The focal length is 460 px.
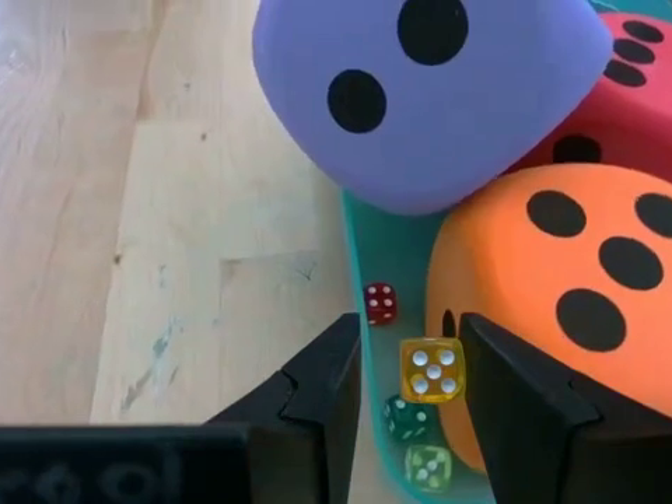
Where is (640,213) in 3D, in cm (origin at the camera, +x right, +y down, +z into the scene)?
(8.8, -1.1, 12.6)

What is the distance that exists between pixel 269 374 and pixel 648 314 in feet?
0.43

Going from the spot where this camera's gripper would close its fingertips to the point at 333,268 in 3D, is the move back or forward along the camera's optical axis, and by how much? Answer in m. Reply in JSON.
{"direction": "forward", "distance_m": 0.103}

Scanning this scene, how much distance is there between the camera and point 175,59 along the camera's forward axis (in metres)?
0.29

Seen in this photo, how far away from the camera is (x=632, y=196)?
12.9cm

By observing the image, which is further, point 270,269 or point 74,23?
point 74,23

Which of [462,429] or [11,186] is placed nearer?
[462,429]

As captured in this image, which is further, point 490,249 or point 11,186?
point 11,186

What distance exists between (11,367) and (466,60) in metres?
0.20

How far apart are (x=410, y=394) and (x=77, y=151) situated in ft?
0.75

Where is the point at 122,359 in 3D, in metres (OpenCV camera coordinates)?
(-0.084, 0.042, 0.186)

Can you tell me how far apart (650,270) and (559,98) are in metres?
0.05

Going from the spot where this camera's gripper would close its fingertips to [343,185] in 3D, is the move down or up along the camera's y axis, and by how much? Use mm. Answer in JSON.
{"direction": "up", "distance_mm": 40}

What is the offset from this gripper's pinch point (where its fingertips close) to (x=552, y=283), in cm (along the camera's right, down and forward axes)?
(3.8, -1.1, 0.5)

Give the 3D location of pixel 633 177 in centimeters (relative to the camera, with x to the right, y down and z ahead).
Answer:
(9.1, -2.3, 13.3)

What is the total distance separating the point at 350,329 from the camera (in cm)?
9.5

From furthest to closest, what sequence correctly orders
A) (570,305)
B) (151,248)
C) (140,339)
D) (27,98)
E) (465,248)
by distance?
(27,98) > (151,248) > (140,339) > (465,248) > (570,305)

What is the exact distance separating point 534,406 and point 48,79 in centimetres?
31.6

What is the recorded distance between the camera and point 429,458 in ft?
0.51

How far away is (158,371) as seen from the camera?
0.18 meters

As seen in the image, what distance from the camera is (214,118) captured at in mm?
264

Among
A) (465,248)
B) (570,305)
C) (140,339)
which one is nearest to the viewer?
(570,305)

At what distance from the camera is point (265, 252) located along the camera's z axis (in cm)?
21.5

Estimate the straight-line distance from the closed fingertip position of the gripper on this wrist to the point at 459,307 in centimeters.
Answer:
3.4

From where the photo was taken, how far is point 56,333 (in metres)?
0.19

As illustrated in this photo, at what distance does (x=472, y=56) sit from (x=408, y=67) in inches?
0.62

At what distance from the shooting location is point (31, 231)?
218mm
